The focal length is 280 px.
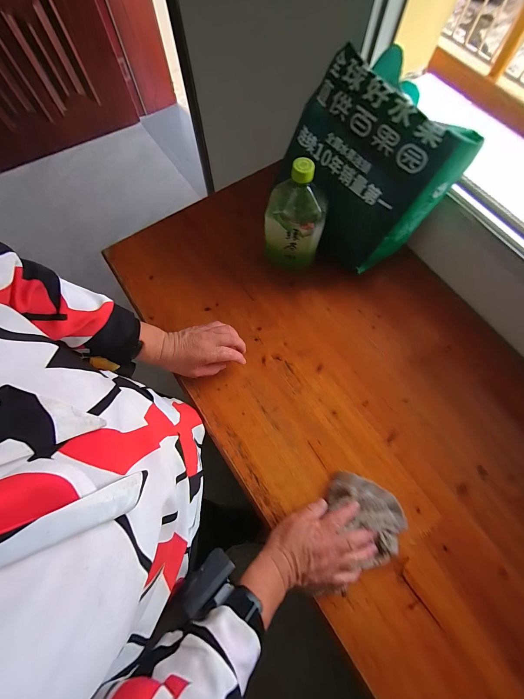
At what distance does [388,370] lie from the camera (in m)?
0.511

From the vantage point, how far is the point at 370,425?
1.572 feet

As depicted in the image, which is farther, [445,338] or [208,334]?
[445,338]

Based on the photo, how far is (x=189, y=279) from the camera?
0.580 m

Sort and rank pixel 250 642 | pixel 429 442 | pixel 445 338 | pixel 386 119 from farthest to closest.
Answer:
1. pixel 445 338
2. pixel 429 442
3. pixel 386 119
4. pixel 250 642

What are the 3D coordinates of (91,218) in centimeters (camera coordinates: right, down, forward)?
(-101.8, -78.4, 165.8)

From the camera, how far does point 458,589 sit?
1.315ft

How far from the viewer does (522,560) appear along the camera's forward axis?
0.410 metres

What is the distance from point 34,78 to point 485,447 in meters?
2.341

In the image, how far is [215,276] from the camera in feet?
1.925

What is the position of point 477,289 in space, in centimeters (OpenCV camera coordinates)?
(57.5, -16.0, 74.2)

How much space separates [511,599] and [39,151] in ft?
8.307

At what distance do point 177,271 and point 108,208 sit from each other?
4.892 feet

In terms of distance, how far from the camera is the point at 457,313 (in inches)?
21.63

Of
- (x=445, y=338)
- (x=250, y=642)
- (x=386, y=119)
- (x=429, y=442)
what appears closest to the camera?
(x=250, y=642)

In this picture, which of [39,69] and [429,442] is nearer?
[429,442]

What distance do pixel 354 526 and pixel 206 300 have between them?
1.508 ft

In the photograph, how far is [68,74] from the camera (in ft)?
4.730

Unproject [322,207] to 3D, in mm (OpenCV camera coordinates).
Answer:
(97, -227, 445)

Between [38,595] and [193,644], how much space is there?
8.81 inches

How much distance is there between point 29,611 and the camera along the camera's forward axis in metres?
0.137

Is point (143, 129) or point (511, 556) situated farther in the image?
point (143, 129)

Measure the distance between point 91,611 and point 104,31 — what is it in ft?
7.548
